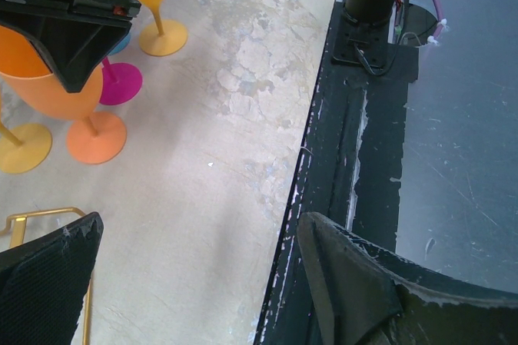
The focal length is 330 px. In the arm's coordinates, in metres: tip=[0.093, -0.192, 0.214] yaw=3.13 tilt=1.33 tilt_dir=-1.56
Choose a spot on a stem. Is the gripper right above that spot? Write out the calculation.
Stem: at (154, 11)
Spot straight below the gripper: (230, 287)
Error right in the picture ~ -0.097 m
Error up in the picture ~ 0.344 m
Picture right, in the arm's axes = (cos(yaw), sin(yaw)) = (cos(3.13), sin(3.13)) = (-1.000, 0.012)
Picture up, in the arm's axes = (-sin(yaw), cos(yaw)) = (-0.012, -1.000)
Move = error right * picture right + error up * picture up = -0.097 * (-1.000, 0.012) + 0.344 * (-0.012, -1.000) = (0.093, -0.345) m
New position = tip + move = (0.093, -0.192) + (0.093, -0.345) = (0.186, -0.537) m
Length of the move = sqrt(0.093**2 + (-0.345)**2) = 0.357 m
Lined up (within 0.02 m)? 0.357 >= 0.02, so no
